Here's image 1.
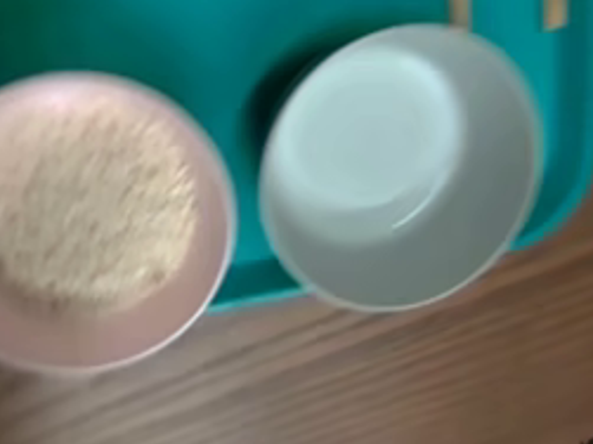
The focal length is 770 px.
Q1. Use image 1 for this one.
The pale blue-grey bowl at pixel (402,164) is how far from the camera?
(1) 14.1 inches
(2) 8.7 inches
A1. (1) 14.1 inches

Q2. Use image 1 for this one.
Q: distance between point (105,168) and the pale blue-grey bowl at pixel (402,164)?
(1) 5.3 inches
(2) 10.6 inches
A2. (1) 5.3 inches

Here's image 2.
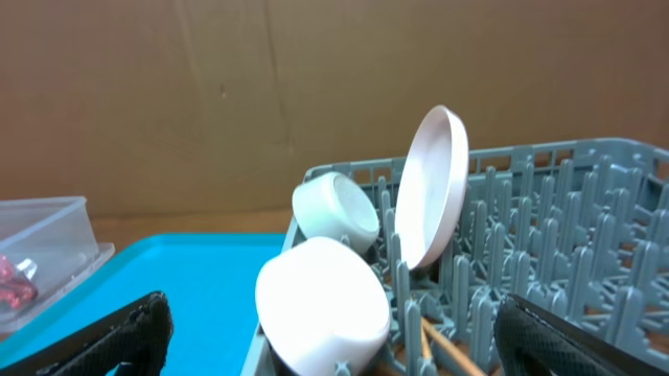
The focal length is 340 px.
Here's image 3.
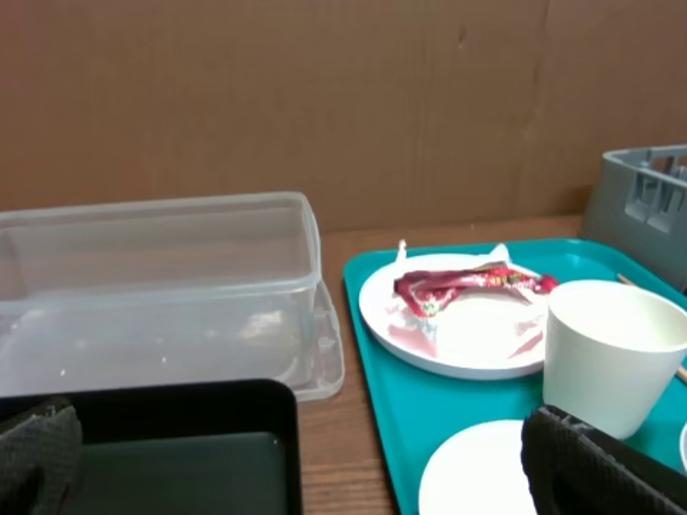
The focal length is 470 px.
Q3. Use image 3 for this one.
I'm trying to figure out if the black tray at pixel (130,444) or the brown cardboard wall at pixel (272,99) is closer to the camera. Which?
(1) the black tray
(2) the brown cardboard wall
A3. (1) the black tray

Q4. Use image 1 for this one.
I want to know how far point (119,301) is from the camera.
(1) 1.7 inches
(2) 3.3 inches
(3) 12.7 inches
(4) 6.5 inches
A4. (3) 12.7 inches

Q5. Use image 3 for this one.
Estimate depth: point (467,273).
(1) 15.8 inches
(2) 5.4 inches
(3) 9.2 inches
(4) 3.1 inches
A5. (1) 15.8 inches

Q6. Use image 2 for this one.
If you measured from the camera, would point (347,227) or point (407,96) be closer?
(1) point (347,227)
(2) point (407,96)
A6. (1) point (347,227)

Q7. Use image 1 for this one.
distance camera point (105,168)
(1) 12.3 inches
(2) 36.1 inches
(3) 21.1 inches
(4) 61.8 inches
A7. (1) 12.3 inches

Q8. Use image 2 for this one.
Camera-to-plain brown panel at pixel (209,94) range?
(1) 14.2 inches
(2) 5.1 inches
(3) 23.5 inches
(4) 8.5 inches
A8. (3) 23.5 inches

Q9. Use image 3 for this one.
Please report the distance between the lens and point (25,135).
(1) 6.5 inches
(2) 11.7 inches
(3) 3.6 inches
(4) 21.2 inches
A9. (4) 21.2 inches

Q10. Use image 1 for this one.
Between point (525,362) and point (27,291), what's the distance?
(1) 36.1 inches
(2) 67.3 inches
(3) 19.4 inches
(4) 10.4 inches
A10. (4) 10.4 inches

